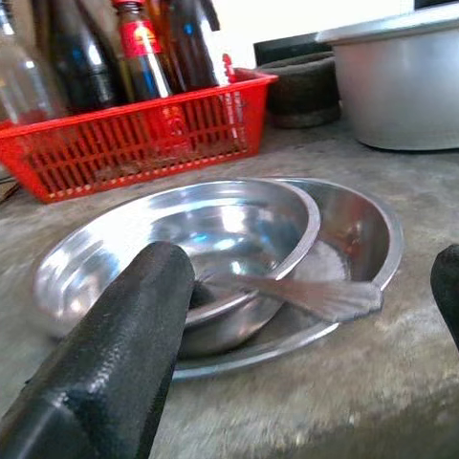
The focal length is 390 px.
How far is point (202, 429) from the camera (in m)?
0.147
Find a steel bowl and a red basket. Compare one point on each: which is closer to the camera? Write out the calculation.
Steel bowl: at (450, 76), depth ≈ 32.3 cm
Red basket: at (72, 157), depth ≈ 40.1 cm
Comparison: 32.3 < 40.1
Closer: steel bowl
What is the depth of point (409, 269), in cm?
21.6
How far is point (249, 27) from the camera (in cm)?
60.5
